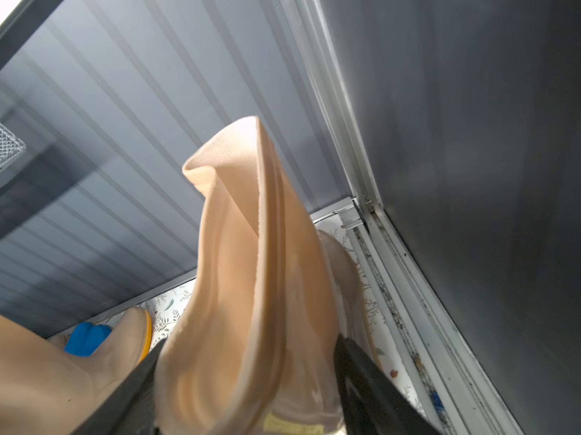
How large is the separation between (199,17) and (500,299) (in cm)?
36.1

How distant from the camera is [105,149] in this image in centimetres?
34.4

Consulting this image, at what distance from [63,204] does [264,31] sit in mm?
434

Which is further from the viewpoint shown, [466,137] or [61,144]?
[61,144]

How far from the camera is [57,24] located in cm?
24.4

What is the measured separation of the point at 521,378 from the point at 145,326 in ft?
1.708

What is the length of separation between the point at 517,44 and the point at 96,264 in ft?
2.202

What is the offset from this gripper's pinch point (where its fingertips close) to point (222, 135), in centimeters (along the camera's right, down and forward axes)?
(-3.1, -9.8, 5.5)

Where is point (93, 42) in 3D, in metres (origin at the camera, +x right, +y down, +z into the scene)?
(-0.236, -0.196, 0.261)

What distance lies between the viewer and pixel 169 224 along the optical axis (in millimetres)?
457

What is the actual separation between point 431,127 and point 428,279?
0.820 ft

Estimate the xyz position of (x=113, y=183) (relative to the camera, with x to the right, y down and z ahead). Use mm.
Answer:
(-305, -54, 382)

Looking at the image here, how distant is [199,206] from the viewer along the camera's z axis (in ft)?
1.446

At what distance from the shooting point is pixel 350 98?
0.312m

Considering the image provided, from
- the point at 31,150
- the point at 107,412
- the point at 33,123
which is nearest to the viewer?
the point at 107,412

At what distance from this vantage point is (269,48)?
0.302 metres

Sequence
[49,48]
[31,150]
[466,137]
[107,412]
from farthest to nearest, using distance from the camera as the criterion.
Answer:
[31,150], [49,48], [466,137], [107,412]

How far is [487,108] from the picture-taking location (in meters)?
0.095

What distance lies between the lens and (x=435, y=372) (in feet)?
0.902

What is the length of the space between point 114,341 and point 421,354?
48.1 cm

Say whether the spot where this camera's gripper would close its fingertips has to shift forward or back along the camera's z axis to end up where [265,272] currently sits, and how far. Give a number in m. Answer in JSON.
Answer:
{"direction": "back", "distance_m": 0.021}

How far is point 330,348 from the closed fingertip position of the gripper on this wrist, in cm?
2.7

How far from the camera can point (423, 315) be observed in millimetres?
331

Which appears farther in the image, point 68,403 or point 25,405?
point 68,403

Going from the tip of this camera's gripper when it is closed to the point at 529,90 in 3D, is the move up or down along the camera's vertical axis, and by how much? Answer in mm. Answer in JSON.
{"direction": "up", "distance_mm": 82}

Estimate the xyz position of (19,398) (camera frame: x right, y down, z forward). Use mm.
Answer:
(-340, 214, 267)

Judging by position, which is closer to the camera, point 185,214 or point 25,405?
point 25,405
